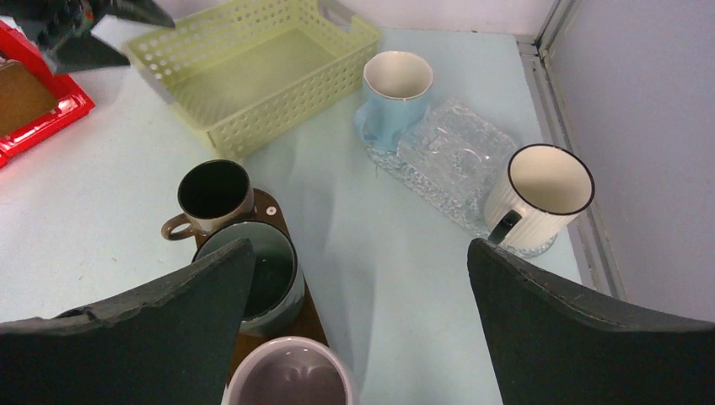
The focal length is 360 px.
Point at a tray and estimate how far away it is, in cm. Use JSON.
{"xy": [256, 62], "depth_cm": 58.7}
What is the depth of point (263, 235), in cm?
33.8
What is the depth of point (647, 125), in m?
0.434
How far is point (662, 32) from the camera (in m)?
0.418
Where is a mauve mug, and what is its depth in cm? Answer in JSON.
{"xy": [291, 371], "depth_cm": 33.1}
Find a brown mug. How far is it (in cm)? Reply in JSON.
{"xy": [217, 197], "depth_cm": 37.7}
